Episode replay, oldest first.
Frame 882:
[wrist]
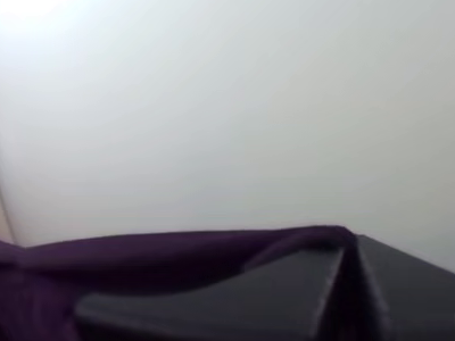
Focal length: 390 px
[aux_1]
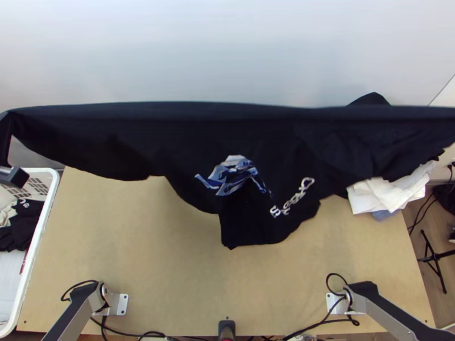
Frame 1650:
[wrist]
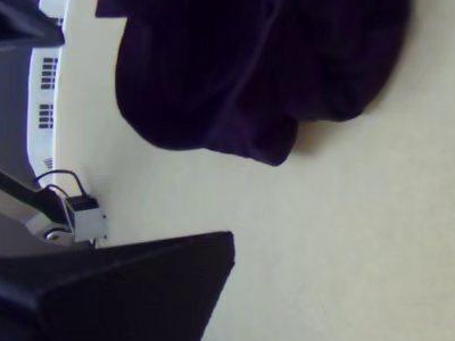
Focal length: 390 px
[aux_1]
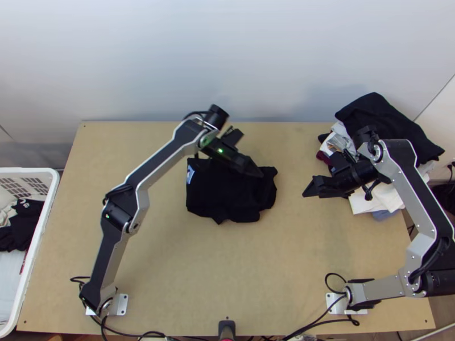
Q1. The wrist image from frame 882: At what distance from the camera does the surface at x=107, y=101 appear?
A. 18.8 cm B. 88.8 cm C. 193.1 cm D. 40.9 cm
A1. B. 88.8 cm

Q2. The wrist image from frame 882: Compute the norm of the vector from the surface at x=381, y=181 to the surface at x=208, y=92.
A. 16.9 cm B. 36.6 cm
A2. B. 36.6 cm

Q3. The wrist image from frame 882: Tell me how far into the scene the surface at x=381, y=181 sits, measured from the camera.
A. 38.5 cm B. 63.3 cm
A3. B. 63.3 cm

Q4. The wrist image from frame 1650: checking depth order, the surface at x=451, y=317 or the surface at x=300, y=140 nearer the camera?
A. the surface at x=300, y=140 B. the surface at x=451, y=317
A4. B. the surface at x=451, y=317

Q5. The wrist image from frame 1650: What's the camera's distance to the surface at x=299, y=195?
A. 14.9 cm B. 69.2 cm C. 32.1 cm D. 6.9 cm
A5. C. 32.1 cm

